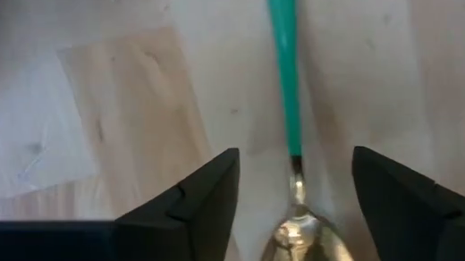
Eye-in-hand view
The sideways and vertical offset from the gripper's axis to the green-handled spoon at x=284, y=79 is 0.2 in to the left and 1.1 in up.
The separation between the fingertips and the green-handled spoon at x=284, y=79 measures 1.2 in.
